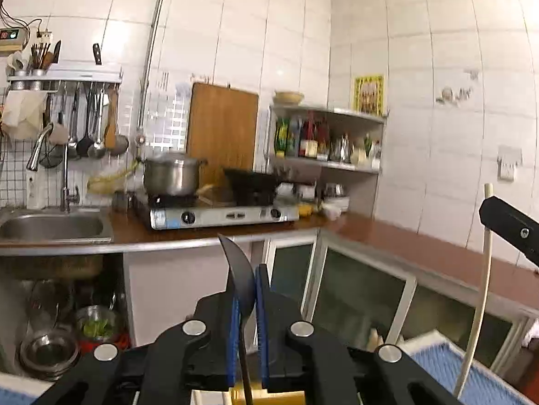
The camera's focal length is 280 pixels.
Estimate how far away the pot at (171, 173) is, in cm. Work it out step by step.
True size ~ 23.6 cm
Opposite edges: (144, 173), (199, 174)
Size in pixels = sqrt((199 - 144)**2 + (174 - 173)**2) = 55 px
Distance = focal length * true size / size in pixels = 280 * 23.6 / 55 = 120.1 cm
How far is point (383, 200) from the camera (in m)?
1.666
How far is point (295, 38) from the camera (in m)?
1.769
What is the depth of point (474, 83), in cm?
107.7
